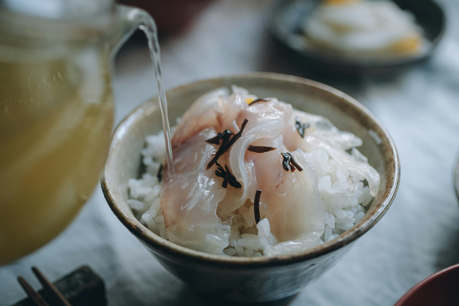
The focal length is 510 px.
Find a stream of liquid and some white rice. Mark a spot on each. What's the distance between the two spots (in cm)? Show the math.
Stream of liquid: at (159, 80), depth ≈ 22.8 cm
White rice: at (245, 228), depth ≈ 21.0 cm
Difference across the image ≈ 7.4 cm
Depth difference = 22.8 − 21.0 = 1.8 cm
Total distance = √(difference across the image² + depth difference²) = √(7.4² + 1.8²) = 7.6 cm
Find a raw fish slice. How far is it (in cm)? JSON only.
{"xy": [194, 198], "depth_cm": 20.5}
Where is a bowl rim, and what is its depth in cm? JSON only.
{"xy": [261, 260], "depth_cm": 17.5}
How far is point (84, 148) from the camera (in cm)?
21.7
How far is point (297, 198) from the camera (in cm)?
20.3
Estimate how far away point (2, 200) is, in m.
0.197
